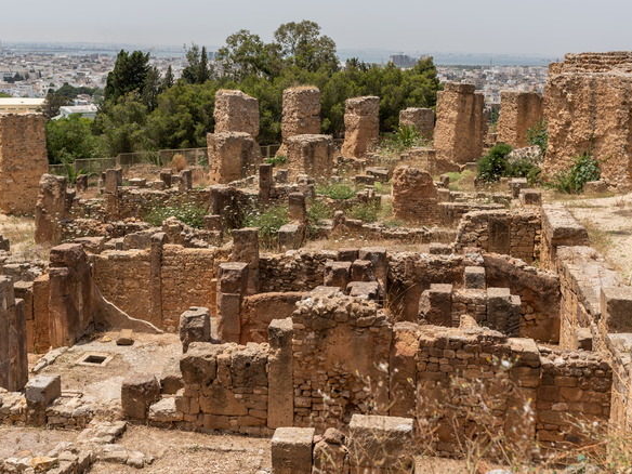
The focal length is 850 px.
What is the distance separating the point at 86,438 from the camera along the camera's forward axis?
8570 millimetres

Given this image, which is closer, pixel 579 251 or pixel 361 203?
pixel 579 251

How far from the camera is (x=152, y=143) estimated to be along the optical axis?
35938 millimetres

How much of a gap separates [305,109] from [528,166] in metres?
7.55

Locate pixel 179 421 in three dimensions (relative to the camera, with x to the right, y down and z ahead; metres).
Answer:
(-1.47, 1.98, 9.06)

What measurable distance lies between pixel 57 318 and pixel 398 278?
5.10m

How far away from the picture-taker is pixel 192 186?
70.3ft

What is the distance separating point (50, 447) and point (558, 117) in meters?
15.7

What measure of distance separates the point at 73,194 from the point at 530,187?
1088 centimetres

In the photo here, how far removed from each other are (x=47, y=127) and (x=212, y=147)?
16.0 metres

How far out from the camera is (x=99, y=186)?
23837 mm

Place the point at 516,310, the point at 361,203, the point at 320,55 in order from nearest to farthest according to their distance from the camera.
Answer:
1. the point at 516,310
2. the point at 361,203
3. the point at 320,55

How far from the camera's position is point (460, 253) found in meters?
13.4

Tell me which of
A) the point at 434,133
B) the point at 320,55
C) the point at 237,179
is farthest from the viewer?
the point at 320,55

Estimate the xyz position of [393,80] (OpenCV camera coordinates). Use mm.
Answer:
(3584, -7255, 39485)

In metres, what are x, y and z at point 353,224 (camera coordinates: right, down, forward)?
(0.75, -0.25, 17.07)

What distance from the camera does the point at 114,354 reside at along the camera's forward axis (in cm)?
1224

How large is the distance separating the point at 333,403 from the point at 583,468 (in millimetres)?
3679

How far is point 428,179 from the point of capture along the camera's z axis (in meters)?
18.2

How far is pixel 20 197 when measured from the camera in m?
23.5

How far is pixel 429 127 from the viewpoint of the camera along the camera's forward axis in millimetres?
31565

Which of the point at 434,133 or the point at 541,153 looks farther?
the point at 434,133
